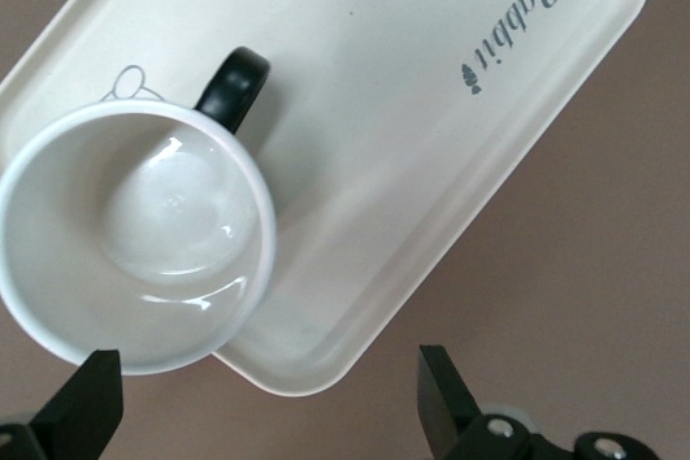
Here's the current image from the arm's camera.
Along the approach axis, how far is the cup ahead of the jaws in millimetres?
Roughly 92 mm
Teleop check — nudging the hand 40 mm forward, would it still be short of the black handle @ (229, 95)?
Nope
How big is the sideways gap from the hand to the black handle @ (229, 95), and which way in millimetres?
Left 17 mm
